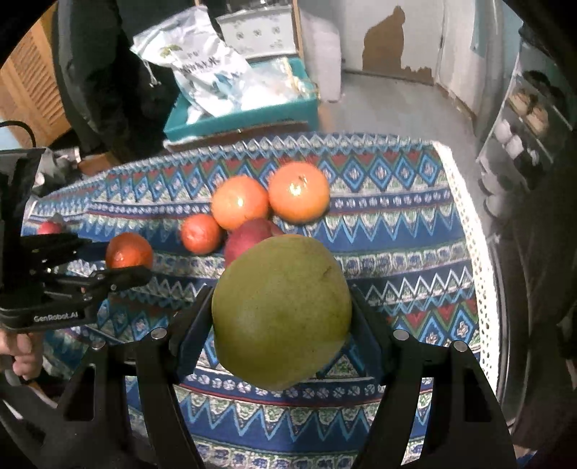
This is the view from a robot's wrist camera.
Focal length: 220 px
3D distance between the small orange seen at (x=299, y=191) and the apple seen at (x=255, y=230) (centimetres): 6.1
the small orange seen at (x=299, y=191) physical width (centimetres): 6.3
